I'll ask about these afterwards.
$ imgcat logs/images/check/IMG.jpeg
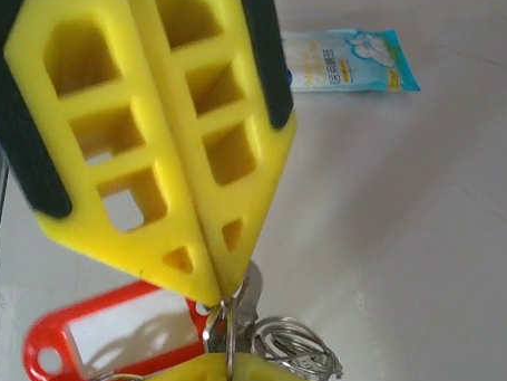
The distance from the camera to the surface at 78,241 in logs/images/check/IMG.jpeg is 68 millimetres.
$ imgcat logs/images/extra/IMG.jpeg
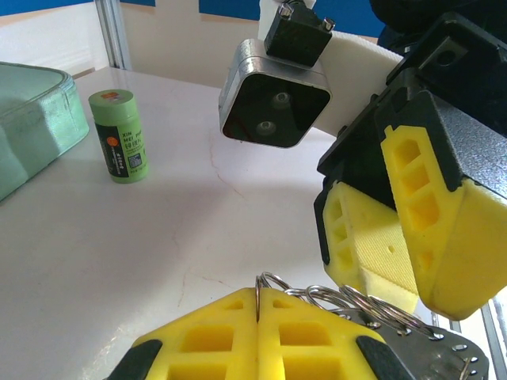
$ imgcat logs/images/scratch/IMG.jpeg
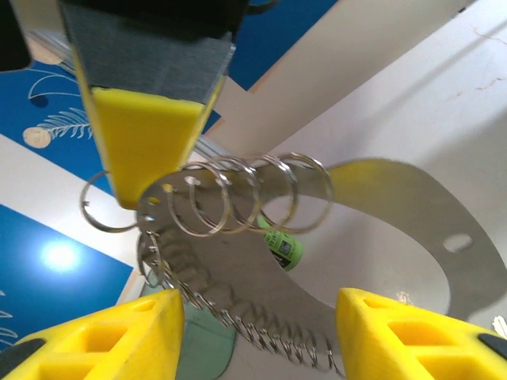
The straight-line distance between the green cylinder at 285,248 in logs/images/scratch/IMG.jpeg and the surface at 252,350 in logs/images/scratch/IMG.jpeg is 146 millimetres.
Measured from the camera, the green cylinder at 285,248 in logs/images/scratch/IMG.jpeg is 440 millimetres away.
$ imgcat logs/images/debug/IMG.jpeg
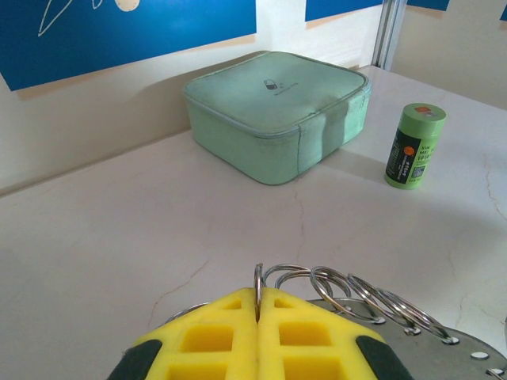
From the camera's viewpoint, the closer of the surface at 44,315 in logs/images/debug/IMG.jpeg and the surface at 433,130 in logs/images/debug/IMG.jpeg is the surface at 44,315 in logs/images/debug/IMG.jpeg.
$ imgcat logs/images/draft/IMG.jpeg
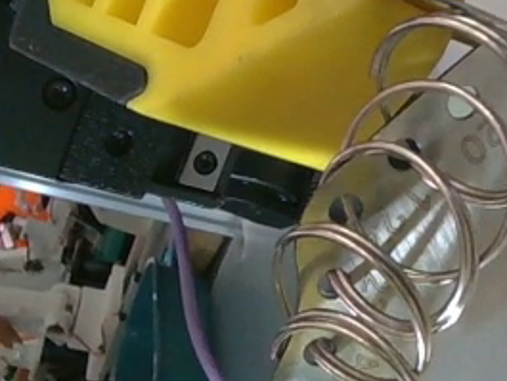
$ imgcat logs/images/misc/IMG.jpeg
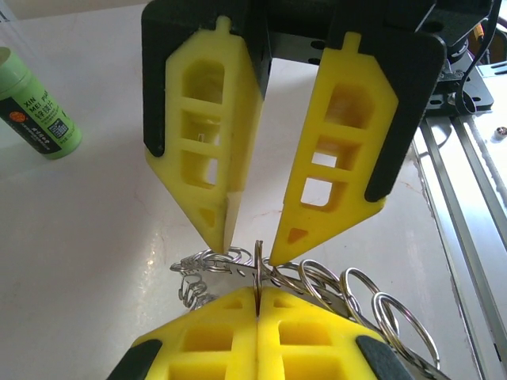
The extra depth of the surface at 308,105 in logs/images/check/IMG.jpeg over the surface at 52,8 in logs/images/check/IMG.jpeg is 350 millimetres.
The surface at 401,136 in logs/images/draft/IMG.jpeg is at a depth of 95 millimetres.
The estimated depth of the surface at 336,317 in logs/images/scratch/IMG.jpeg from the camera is 93 millimetres.
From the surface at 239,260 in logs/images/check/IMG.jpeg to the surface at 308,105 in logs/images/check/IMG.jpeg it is 343 millimetres.
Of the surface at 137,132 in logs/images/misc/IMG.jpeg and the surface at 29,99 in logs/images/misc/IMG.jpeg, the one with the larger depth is the surface at 137,132 in logs/images/misc/IMG.jpeg.
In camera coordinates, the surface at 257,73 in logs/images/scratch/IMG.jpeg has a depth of 722 millimetres.
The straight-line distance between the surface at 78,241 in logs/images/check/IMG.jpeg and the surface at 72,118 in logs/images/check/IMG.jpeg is 19 millimetres.
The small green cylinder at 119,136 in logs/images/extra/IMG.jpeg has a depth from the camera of 359 millimetres.
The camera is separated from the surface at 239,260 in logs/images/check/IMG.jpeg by 85 millimetres.
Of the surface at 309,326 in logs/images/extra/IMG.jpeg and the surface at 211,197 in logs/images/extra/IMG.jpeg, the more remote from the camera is the surface at 211,197 in logs/images/extra/IMG.jpeg.
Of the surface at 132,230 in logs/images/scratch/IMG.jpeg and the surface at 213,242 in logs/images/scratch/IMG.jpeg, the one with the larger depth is the surface at 132,230 in logs/images/scratch/IMG.jpeg.
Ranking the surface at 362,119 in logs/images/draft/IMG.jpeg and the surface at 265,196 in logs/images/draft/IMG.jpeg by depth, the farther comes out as the surface at 265,196 in logs/images/draft/IMG.jpeg.
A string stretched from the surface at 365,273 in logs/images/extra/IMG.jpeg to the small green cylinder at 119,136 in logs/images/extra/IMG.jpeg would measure 325 millimetres.
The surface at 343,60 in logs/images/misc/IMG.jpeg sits 71 millimetres from the camera.
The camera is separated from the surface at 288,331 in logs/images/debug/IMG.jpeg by 72 millimetres.
